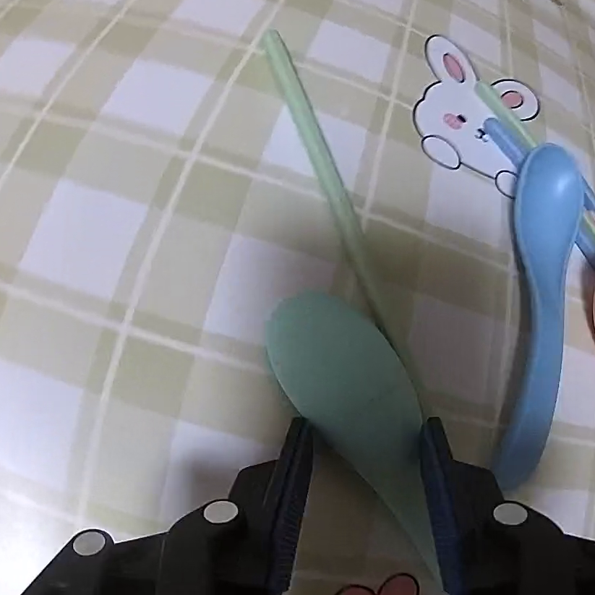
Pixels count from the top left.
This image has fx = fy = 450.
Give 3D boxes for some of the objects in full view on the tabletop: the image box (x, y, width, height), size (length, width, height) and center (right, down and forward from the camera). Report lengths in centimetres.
1. blue spoon: [492, 143, 91, 348], [14.5, 3.3, 2.0], [9.5, 0.1, 15.5] cm

